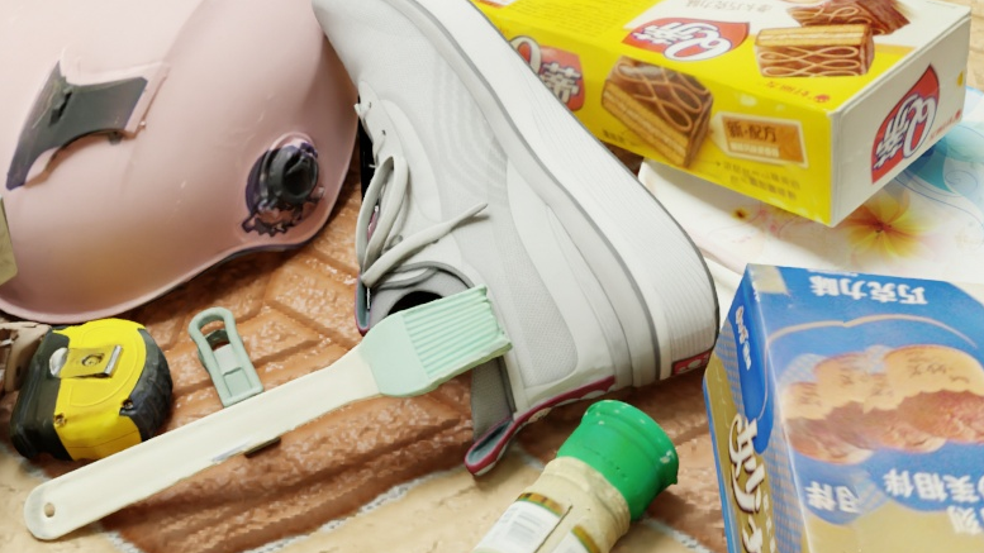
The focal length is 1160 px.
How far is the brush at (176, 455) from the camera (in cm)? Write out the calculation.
Opposite edges: (25, 505), (496, 317)
Physical span across the view ≈ 20.6 cm
Span in the image = √((496 - 25)² + (505 - 317)²) = 507 px
Distance from the camera = focal length × physical span / span in the image = 1160 × 20.6 / 507 = 47.1 cm
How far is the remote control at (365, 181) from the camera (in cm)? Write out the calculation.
Opposite edges: (364, 123), (361, 331)
Physical span across the view ≈ 10.4 cm
Span in the image = √((364 - 361)² + (331 - 123)²) = 208 px
Distance from the camera = focal length × physical span / span in the image = 1160 × 10.4 / 208 = 58.0 cm
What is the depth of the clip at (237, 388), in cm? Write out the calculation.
Opposite edges: (204, 309), (267, 448)
Physical span across the view ≈ 6.9 cm
Span in the image = √((267 - 204)² + (448 - 309)²) = 153 px
Distance from the camera = focal length × physical span / span in the image = 1160 × 6.9 / 153 = 52.3 cm
